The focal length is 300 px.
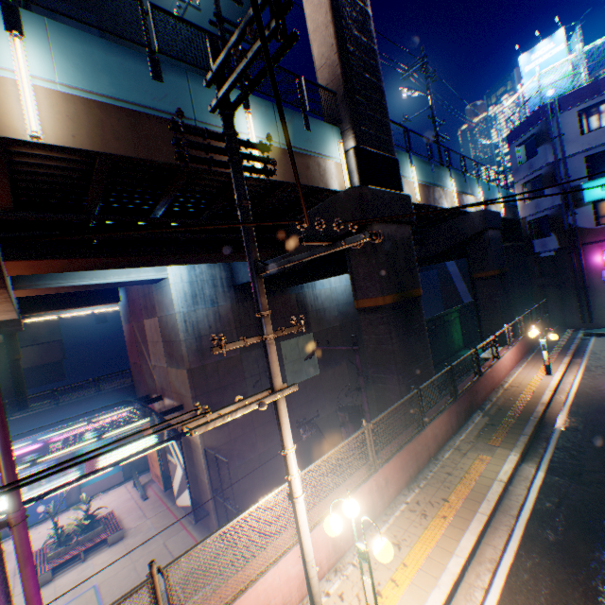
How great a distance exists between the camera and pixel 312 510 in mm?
6547

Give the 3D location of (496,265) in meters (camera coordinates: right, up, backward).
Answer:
(13.48, 2.59, -20.98)

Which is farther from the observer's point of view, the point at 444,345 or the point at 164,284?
the point at 444,345

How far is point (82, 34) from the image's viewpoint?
20.7ft

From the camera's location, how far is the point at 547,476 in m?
7.98

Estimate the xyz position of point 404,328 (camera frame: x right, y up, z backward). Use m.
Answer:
(4.09, -1.05, -12.17)

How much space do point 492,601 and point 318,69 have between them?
1638cm

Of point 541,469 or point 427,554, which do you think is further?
point 541,469

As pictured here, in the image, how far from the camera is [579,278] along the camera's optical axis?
20.9 meters

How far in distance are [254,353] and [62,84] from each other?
48.0 ft

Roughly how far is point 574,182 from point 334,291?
17715mm

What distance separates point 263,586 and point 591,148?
2829 centimetres

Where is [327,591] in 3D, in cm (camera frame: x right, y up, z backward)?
(48, -550, -577)

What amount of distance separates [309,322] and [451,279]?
136 feet

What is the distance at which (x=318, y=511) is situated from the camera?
6.48 meters

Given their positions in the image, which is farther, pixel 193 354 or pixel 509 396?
pixel 193 354

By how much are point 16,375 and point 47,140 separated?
3094 centimetres

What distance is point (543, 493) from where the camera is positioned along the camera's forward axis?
744 cm

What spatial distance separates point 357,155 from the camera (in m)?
11.4

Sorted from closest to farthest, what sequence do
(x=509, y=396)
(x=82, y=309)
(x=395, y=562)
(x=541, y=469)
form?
(x=395, y=562)
(x=541, y=469)
(x=509, y=396)
(x=82, y=309)

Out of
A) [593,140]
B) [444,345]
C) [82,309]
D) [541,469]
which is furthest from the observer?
[444,345]

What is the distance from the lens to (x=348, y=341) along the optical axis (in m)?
24.3

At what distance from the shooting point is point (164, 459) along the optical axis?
2147 cm
